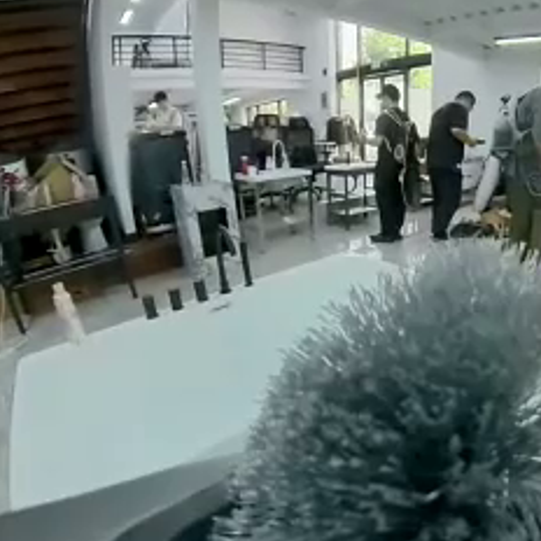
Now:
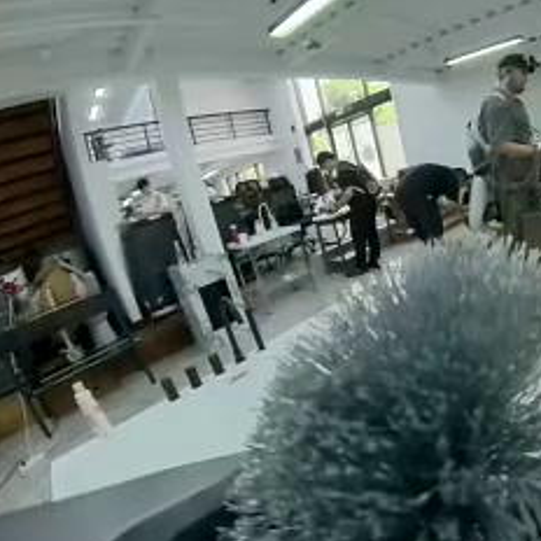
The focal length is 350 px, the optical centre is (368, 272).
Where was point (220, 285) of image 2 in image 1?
[219, 213]
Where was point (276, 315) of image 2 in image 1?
[269, 255]
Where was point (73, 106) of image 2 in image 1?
[106, 5]
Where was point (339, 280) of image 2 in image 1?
[338, 233]
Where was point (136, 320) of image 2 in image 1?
[129, 232]
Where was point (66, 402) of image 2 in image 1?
[45, 301]
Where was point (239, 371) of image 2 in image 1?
[222, 302]
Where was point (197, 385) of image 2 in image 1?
[177, 308]
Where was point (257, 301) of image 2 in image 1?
[253, 237]
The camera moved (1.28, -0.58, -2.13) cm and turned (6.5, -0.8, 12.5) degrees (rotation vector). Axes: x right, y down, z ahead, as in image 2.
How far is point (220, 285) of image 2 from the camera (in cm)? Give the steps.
Match in image 1: (219, 213)
Lens distortion: too large to triangulate
Estimated depth ≈ 314.4 cm
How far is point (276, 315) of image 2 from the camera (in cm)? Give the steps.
Match in image 1: (269, 255)
Lens distortion: small
Corrected for the turn = (269, 255) rotated by (-6.5, 0.8, -12.5) degrees = (277, 316)
Parallax in x = 277 − 276 = 1 px, too small to triangulate
Estimated depth ≈ 361.2 cm
